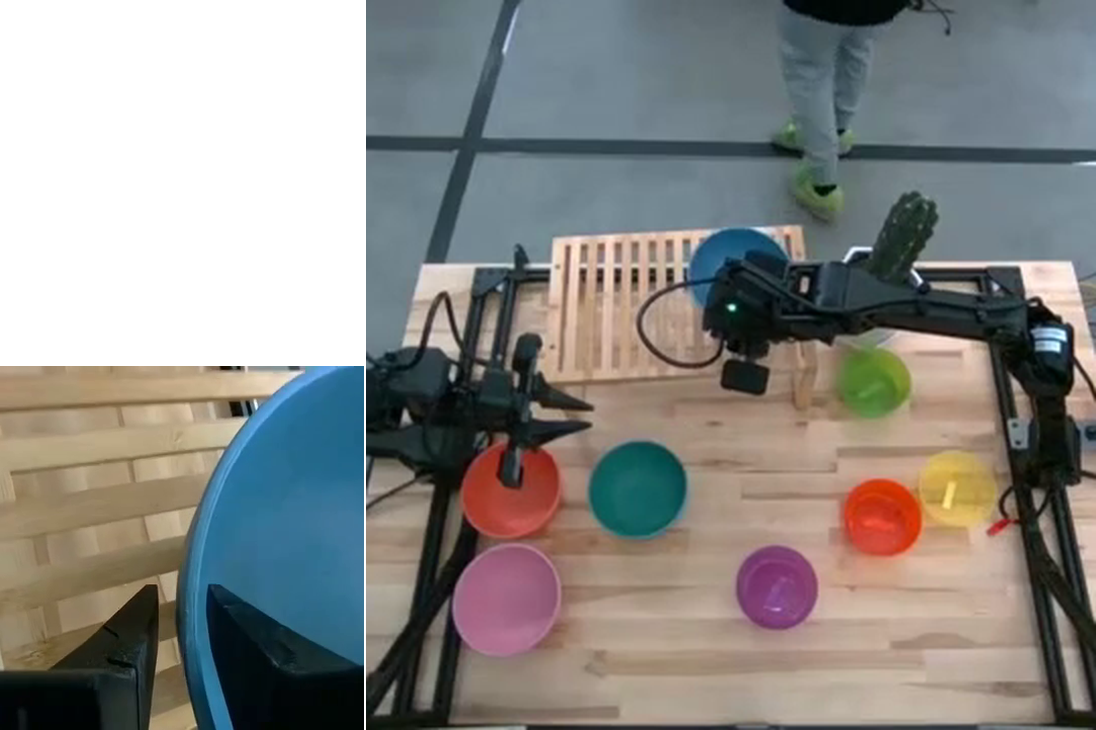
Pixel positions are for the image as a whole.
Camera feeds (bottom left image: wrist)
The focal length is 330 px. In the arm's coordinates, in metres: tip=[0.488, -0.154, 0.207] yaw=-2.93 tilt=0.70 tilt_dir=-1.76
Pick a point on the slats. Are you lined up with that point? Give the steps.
Slats: at (59, 502)
Going straight down, the gripper lands at: (158, 609)
Error right in the image ≈ -0.044 m
Error up in the image ≈ 0.040 m
Image right, in the arm's axes = (cos(yaw), sin(yaw)) = (cos(-2.93), sin(-2.93)) = (-0.978, -0.210)
Image up, in the arm's axes = (-sin(yaw), cos(yaw)) = (0.210, -0.978)
Move = error right * image right + error up * image up = -0.044 * (-0.978, -0.210) + 0.040 * (0.210, -0.978) = (0.051, -0.030) m
New position = tip + move = (0.488, -0.154) + (0.051, -0.030) = (0.539, -0.184) m
Length of the move = sqrt(0.051^2 + (-0.030)^2) = 0.059 m
Lined up (within 0.02 m)? 0.059 >= 0.02, so no
